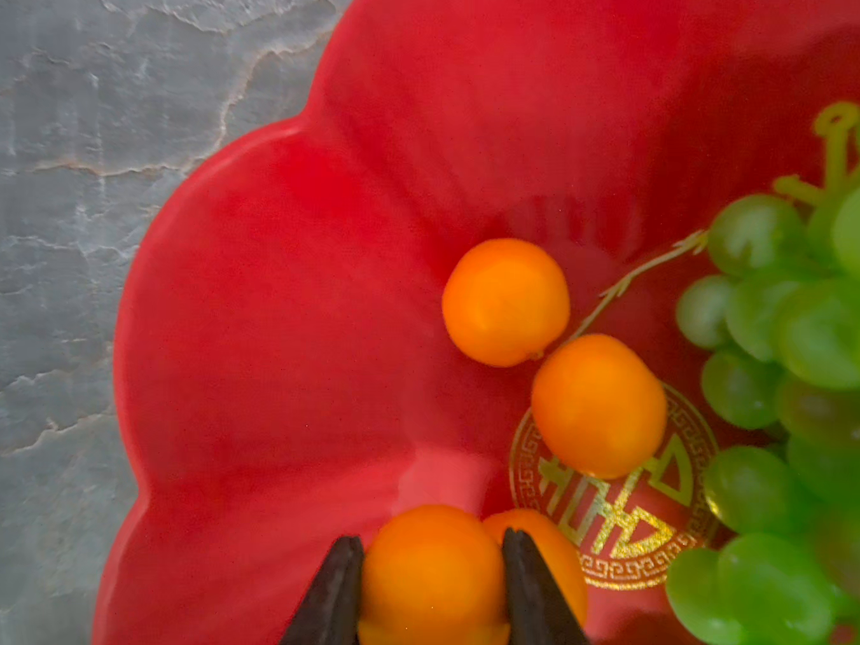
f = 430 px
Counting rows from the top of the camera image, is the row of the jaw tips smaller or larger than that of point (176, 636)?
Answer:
smaller
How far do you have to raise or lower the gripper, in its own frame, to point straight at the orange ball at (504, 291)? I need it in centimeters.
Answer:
4.5cm up
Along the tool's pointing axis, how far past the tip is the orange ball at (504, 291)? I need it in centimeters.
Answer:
3.4cm
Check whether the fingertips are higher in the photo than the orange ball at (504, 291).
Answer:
no
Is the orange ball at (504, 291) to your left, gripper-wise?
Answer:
no
